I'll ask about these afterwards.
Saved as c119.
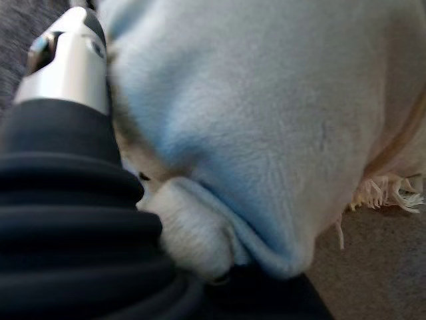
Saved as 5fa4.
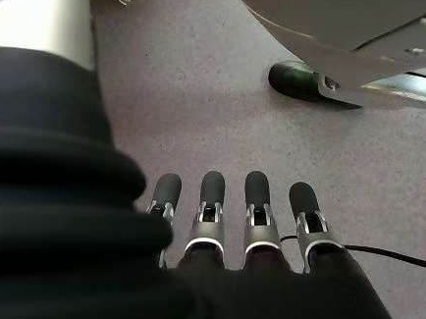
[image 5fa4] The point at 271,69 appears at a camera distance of 55.3cm.
